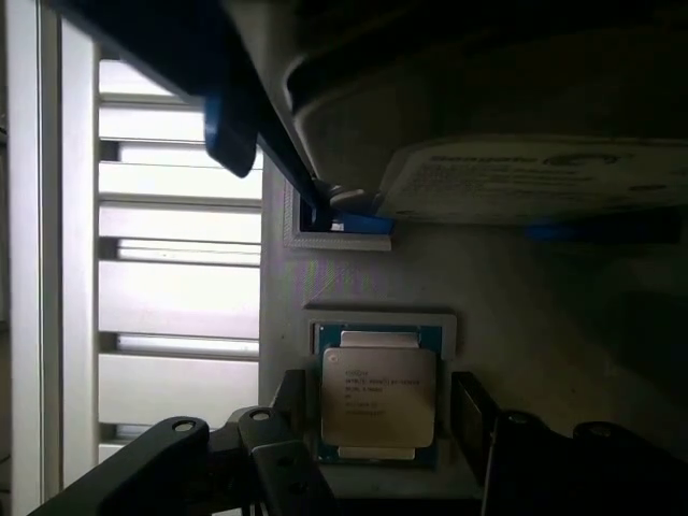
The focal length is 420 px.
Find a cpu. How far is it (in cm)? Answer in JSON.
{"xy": [378, 398], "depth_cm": 15.5}
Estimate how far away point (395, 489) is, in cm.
17.1
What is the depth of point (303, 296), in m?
0.167
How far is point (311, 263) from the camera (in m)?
0.166
